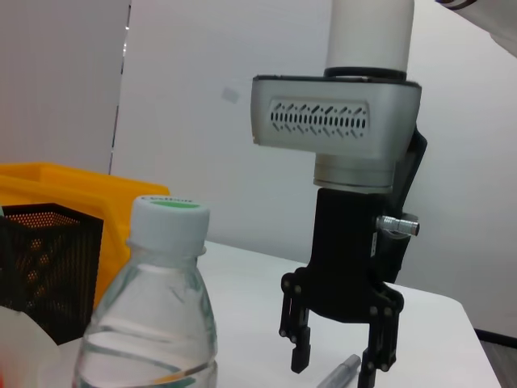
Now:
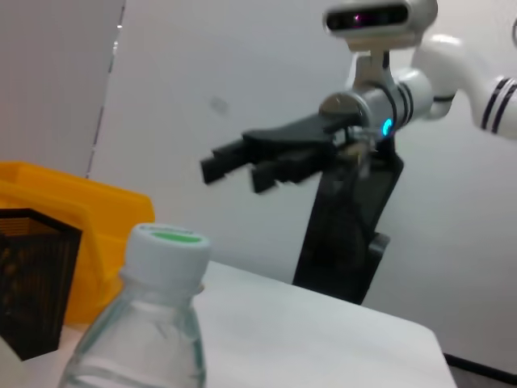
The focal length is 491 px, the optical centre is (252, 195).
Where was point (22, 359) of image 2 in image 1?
[55, 342]
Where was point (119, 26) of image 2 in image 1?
[126, 27]
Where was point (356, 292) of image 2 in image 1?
[388, 271]
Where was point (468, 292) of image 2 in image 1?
[502, 267]
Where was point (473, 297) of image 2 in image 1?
[508, 272]
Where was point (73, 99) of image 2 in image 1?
[90, 100]
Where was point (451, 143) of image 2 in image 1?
[475, 116]
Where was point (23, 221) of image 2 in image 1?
[48, 215]
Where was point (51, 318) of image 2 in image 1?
[80, 305]
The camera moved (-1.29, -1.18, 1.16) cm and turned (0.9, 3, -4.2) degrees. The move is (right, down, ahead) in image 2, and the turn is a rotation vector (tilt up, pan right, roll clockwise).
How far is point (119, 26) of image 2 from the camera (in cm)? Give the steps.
In image 1: (126, 27)
Lens distortion: small
With the camera's turn undone = (126, 27) rotated by (-0.9, -3, 4.2) degrees = (112, 23)
Shift in x = 112 - 119 = -7 px, too small to triangulate
Depth by eye: about 82.8 cm
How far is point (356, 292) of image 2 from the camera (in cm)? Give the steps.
In image 1: (388, 271)
Lens distortion: small
With the camera's turn undone = (388, 271) rotated by (-0.9, -3, 4.2) degrees = (355, 287)
Shift in y = 287 - 292 = -5 px, too small to triangulate
Depth by eye: about 194.6 cm
